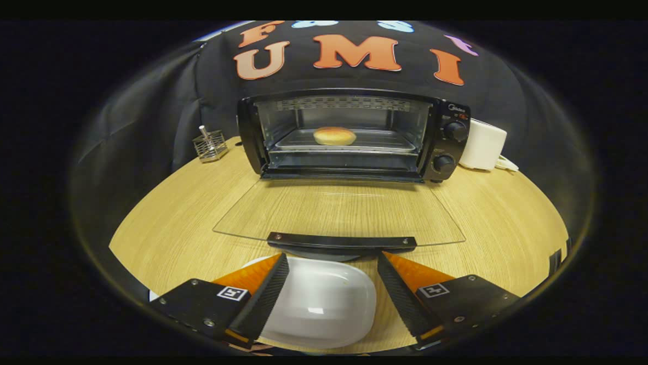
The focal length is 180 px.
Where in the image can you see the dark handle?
[342, 242]

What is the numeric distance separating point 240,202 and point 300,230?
0.15m

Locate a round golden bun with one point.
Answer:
(334,136)

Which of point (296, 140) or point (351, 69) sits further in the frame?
point (351, 69)

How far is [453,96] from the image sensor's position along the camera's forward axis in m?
0.55

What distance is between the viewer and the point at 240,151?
0.59 meters

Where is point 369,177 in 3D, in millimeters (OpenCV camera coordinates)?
(77, -11, 300)

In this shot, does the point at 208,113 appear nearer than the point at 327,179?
No

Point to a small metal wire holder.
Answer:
(210, 144)

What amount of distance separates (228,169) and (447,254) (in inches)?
21.63

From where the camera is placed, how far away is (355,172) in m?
0.31

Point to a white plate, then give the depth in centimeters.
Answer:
[324,303], 13.3 centimeters

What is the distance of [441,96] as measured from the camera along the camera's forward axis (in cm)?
56.4

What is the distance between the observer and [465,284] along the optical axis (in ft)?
0.20

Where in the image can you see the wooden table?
[502, 221]

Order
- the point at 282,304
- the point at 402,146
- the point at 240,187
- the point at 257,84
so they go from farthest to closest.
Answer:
the point at 257,84, the point at 240,187, the point at 402,146, the point at 282,304

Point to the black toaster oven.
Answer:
(447,147)

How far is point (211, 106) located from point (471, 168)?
121.5 cm

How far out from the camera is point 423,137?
25.3 cm

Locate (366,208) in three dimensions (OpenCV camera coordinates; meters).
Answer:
(0.064, 0.045, 0.266)

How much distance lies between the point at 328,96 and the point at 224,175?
351 mm

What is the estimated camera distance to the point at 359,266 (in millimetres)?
175

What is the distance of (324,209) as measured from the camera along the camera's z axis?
0.902 feet
